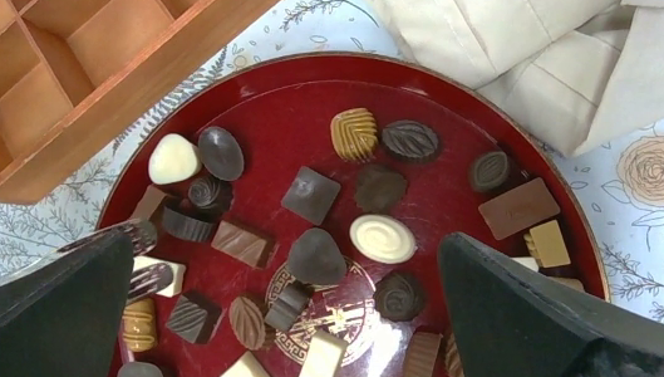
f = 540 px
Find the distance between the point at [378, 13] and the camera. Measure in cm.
33 centimeters
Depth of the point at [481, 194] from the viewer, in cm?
31 centimeters
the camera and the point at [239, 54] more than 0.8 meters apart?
no
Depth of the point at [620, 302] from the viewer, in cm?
30 centimeters
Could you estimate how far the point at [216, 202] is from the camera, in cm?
33 centimeters
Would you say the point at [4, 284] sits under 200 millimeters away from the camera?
yes
